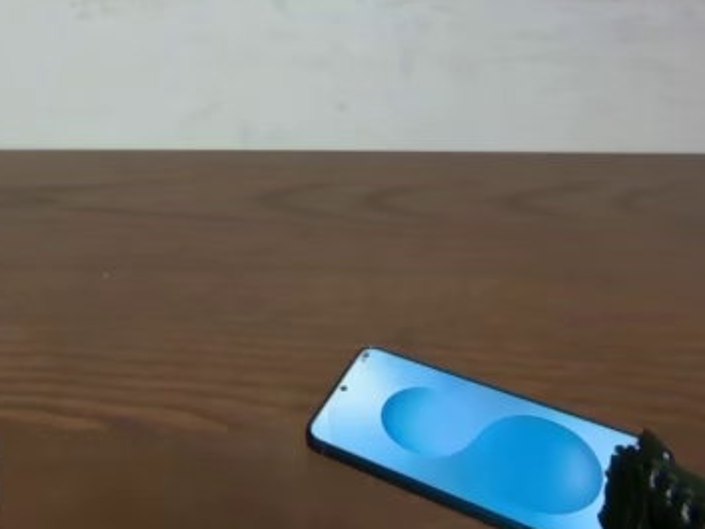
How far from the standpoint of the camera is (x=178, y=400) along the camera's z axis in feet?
1.08

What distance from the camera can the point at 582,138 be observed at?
630 mm

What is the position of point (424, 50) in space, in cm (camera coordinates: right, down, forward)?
(6.2, -18.9, 57.7)

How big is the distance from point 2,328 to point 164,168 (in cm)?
24.2

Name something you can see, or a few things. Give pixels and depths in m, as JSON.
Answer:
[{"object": "pale wall", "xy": [292, 16], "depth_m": 0.554}]

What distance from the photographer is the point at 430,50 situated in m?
0.58

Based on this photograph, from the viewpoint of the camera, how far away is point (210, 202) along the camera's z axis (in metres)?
0.52

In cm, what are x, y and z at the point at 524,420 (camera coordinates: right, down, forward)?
(8.3, 7.6, 32.7)

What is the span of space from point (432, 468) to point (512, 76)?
16.13 inches

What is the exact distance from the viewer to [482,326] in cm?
39.9

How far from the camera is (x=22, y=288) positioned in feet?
1.33

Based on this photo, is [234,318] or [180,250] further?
[180,250]

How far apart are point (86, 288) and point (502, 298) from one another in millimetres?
269

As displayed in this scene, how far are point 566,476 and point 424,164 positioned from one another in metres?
0.35

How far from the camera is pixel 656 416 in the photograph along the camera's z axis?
34.4 centimetres

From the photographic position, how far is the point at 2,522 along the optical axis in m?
0.26

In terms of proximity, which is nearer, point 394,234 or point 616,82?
point 394,234

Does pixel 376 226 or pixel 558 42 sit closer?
pixel 376 226
